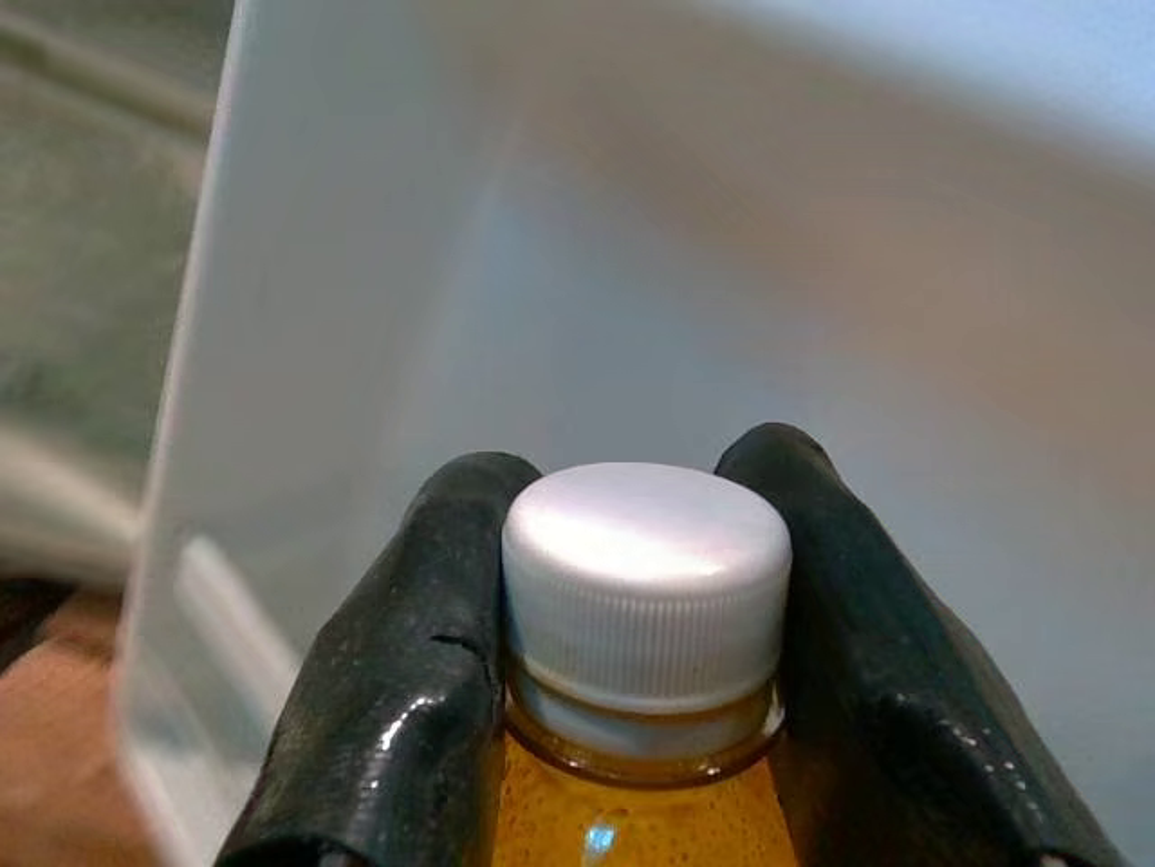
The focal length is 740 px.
Tell me if the white ribbed cap at (646, 569) would slide into a 0.045m opening without touching the sides.

Yes

Camera-to-white ribbed cap at (646, 569) range (metres)?

Somewhere near 0.06m.

